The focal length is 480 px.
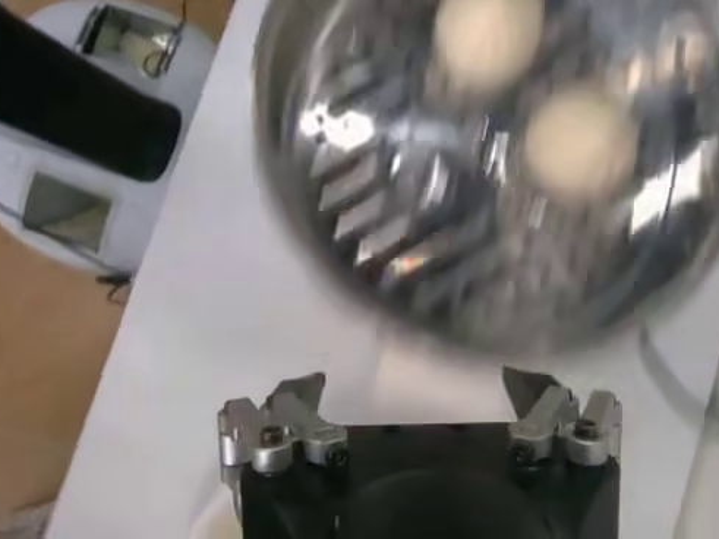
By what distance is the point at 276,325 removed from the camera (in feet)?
1.600

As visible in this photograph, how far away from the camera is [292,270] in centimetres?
49.2

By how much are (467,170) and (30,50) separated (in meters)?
0.787

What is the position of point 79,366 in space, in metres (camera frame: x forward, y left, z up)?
(1.247, 0.687, -0.241)

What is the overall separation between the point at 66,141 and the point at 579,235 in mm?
907

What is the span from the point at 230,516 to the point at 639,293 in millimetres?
402

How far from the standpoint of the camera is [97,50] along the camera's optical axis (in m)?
1.123

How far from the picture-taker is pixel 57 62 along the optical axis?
2.741ft

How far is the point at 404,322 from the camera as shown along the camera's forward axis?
33.4 centimetres

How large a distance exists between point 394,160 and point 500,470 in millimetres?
250

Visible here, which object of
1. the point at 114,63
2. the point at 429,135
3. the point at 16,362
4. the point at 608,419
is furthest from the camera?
the point at 16,362

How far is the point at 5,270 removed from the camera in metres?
1.289

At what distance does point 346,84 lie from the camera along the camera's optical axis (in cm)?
35.1

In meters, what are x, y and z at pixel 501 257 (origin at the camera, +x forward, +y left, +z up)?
(0.337, -0.102, 0.009)

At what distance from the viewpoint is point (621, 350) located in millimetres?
468

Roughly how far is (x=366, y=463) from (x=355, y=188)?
23.2cm

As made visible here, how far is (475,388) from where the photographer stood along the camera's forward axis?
11.09 inches

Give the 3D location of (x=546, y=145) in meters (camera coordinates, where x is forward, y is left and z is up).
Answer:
(0.309, -0.124, 0.081)

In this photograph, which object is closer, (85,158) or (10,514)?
(85,158)

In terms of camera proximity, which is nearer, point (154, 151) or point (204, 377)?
point (204, 377)

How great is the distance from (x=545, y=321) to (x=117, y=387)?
408mm

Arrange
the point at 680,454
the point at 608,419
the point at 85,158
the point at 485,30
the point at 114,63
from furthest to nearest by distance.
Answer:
1. the point at 114,63
2. the point at 85,158
3. the point at 680,454
4. the point at 485,30
5. the point at 608,419

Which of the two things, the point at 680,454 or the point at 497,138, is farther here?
the point at 680,454
